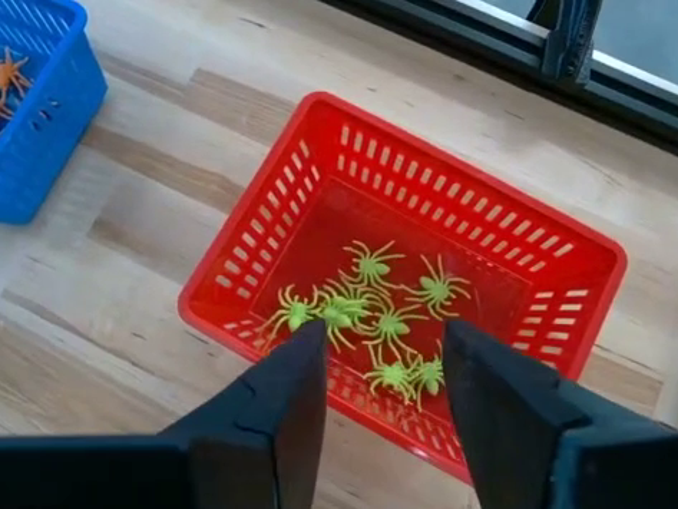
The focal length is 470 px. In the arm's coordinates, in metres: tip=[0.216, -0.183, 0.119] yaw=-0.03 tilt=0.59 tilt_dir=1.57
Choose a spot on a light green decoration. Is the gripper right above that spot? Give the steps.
Light green decoration: pixel (439, 291)
Going straight down, the gripper lands at: (374, 353)
Gap right in the picture ≈ 0.033 m
Gap up in the picture ≈ 0.031 m
Picture right, in the arm's axes = (cos(yaw), sin(yaw)) = (cos(-0.03), sin(-0.03)) = (1.000, -0.030)
Picture up, in the arm's axes = (-sin(yaw), cos(yaw)) = (0.030, 1.000)
Move = gap right · picture right + gap up · picture up = 0.033 · (1.000, -0.030) + 0.031 · (0.030, 1.000) = (0.034, 0.030) m
New position = tip + move = (0.216, -0.183) + (0.034, 0.030) = (0.250, -0.153) m
Distance to move = √(0.034² + 0.030²) = 0.045 m
Lined up (within 0.02 m)? 0.045 ≥ 0.02, so no
